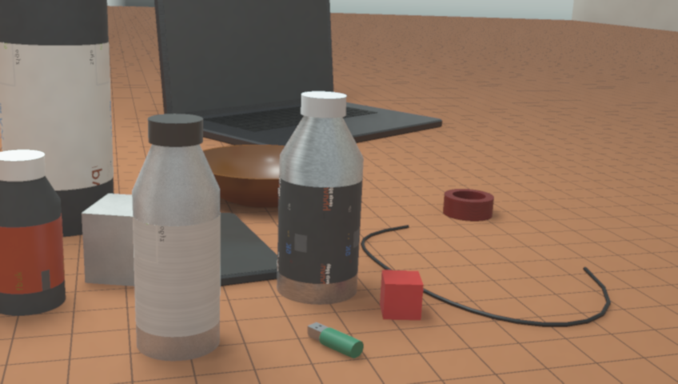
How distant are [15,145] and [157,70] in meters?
1.148

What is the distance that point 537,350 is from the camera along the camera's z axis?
1.560 feet

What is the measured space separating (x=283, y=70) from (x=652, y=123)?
62.9cm

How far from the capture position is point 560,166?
96.8cm

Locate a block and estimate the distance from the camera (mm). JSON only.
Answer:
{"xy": [401, 295], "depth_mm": 505}

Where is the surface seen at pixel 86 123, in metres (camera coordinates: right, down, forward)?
(-0.203, -0.055, 0.627)

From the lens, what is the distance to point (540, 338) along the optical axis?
49.1 centimetres

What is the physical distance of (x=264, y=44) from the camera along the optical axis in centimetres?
121.4

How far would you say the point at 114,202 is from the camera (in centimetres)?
56.1

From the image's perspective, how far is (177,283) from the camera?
430mm

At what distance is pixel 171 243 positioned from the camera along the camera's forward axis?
424 millimetres

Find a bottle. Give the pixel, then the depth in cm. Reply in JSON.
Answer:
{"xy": [29, 237], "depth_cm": 48.0}

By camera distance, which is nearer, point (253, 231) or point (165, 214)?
point (165, 214)

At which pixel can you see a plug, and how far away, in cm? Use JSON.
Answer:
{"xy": [336, 340], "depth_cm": 45.8}

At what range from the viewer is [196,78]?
1122 mm

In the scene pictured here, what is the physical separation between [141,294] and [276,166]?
0.398 meters

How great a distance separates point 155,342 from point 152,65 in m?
1.483

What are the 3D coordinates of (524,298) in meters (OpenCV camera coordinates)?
(0.132, 0.076, 0.554)

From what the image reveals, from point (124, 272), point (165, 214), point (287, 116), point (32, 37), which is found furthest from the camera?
point (287, 116)

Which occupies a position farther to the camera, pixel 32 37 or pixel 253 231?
pixel 253 231
